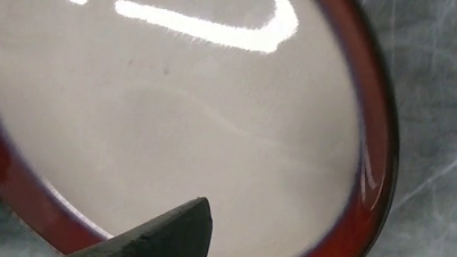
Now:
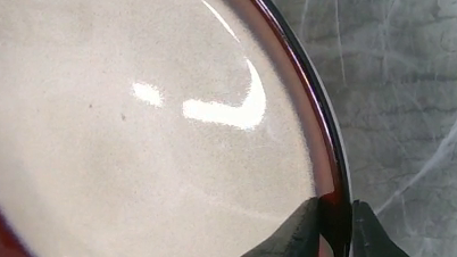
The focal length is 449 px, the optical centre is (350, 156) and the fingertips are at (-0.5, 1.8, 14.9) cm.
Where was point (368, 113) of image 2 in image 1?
[412, 104]
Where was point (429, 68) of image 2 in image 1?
out of view
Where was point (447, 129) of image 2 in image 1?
out of view
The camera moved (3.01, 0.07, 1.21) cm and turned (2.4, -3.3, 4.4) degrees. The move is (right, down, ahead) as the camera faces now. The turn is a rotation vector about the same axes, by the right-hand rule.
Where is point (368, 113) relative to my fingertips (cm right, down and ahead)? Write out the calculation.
Match in image 1: (412, 104)
Lens distortion: small
Without the rotation = (412, 104) rotated by (-2.4, 3.3, -4.4) degrees = (435, 117)
Shift in x = 435 - 368 = 67 px
Pixels from centre = 435 - 350 = 85 px
Depth = (focal length * move right - pixels from centre * move ahead) / shift = (449 * 3.01 - 85 * 1.21) / 67 = (1351.49 - 102.85) / 67 = 1248.64 / 67 = 18.6 cm
Right of the camera = (x - centre x) * depth / focal length = (368 - 350) * 18.6 / 449 = 0.7 cm
Down from the camera = (y - centre y) * depth / focal length = (113 - 156) * 18.6 / 449 = -1.8 cm
Offset = (right, down, depth) - fingertips = (0.7, -1.8, 18.6) - (-0.5, 1.8, 14.9) = (1.2, -3.6, 3.7) cm
Would the fingertips close on that exact spot? no
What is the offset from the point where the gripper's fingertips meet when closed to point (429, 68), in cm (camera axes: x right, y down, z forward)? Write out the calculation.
Match in image 1: out of view, so can't triangulate
Depth: about 17.7 cm
Right of the camera = (x - centre x) * depth / focal length = (429 - 350) * 17.7 / 449 = 3.1 cm
Down from the camera = (y - centre y) * depth / focal length = (68 - 156) * 17.7 / 449 = -3.5 cm
Offset = (right, down, depth) - fingertips = (3.1, -3.5, 17.7) - (-0.5, 1.8, 14.9) = (3.6, -5.3, 2.8) cm
Would the fingertips close on that exact spot? no
